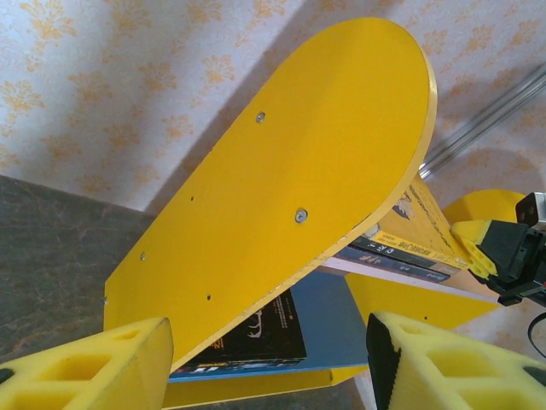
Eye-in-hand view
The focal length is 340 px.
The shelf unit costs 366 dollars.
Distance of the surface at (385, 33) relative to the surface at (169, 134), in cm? My estimate is 42.4 centimetres.
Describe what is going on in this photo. A small shelf unit with yellow side panels stands against a wall with orange-patterned wallpaper, and it holds several boxes or books. Yellow gripper fingers show at the bottom edge of the view. Another black and yellow gripper is at the right, by the items on the upper shelf.
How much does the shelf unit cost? The shelf unit costs 366 dollars.
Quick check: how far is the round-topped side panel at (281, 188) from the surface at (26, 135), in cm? Estimated: 45.5 centimetres.
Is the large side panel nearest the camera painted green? No, it is yellow.
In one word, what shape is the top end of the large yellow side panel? Rounded
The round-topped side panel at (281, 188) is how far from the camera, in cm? Maybe 28.7 centimetres.
